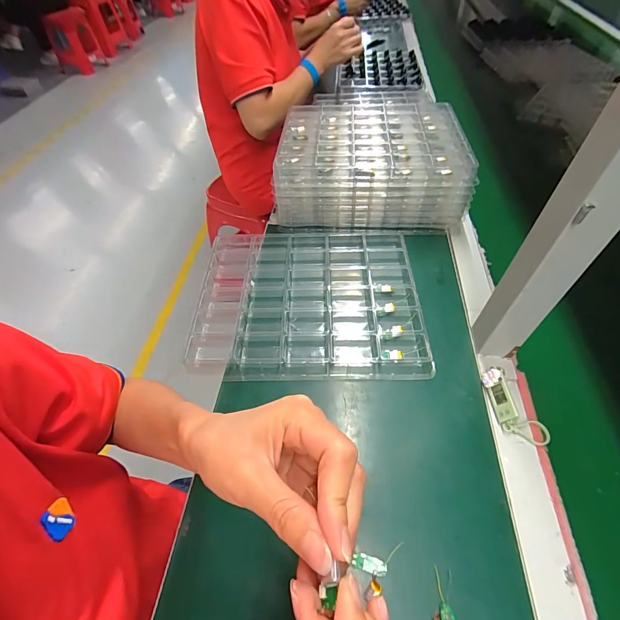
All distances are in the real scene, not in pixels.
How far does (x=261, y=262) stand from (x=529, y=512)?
43.5 centimetres

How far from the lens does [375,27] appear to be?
1.310m

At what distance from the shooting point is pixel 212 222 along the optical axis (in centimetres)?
121.6

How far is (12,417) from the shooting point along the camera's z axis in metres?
0.238

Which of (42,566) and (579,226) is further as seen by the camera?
(579,226)

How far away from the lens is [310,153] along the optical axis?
1.744ft

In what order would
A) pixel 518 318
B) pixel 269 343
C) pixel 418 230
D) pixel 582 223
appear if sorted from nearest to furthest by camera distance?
pixel 582 223, pixel 518 318, pixel 269 343, pixel 418 230

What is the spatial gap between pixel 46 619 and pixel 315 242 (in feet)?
1.588

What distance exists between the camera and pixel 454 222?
550 millimetres

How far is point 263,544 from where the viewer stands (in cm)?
30.3

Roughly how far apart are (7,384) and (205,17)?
0.845m

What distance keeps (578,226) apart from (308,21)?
50.78 inches

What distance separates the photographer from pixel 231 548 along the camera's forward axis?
0.997 ft

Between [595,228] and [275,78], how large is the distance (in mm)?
743

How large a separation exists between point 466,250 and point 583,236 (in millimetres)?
253

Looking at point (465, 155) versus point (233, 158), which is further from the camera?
point (233, 158)

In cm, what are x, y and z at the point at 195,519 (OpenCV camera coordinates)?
(-10.5, 19.2, 31.6)

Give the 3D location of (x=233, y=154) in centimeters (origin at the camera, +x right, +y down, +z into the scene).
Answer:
(-20.4, -41.5, 92.2)

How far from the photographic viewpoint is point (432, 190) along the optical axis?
19.94 inches

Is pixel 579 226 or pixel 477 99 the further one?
pixel 477 99

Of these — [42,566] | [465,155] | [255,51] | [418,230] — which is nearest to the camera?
[42,566]

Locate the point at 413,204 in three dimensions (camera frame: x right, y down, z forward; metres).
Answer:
(0.157, -0.160, 0.525)

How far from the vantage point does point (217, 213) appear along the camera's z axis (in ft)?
3.845
